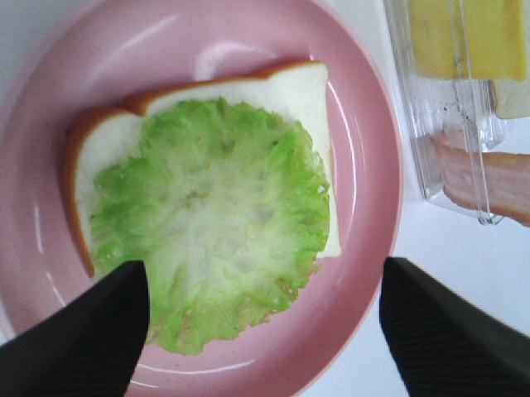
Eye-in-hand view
Given the gripper's current pointing direction, how far ahead of the fingertips is the bread slice at (103, 138)? Give it in m. Digits only.
0.052
am I lined up on the bread slice at (103, 138) to within 0.04 metres
No
how far to strafe and how far to raise or lower to aim at the plate at (118, 49)
Give it in m. Digits only. Count left and down as positive.
+0.058, -0.063
Left or right of the gripper: the orange crust at (137, 103)?
left
